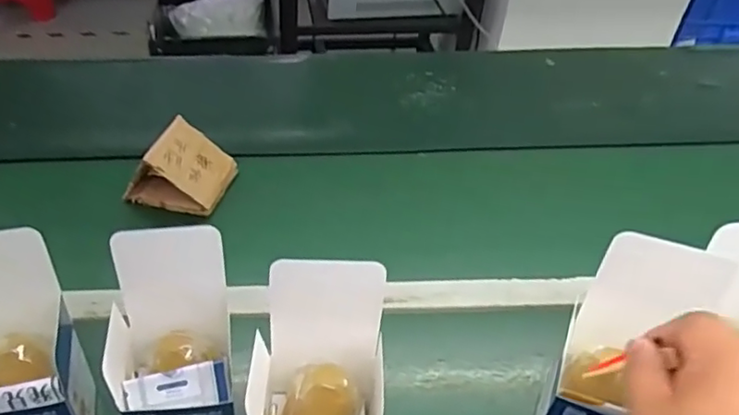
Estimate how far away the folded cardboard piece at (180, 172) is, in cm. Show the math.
Edge pixels: (180, 114), (125, 200)
Physical size ≈ 12.9 cm
Size in pixels = √((180 - 125)² + (200 - 114)²) = 102 px
Focal length ≈ 600 px
Distance from the camera = focal length × physical size / size in pixels = 600 × 12.9 / 102 = 75.9 cm
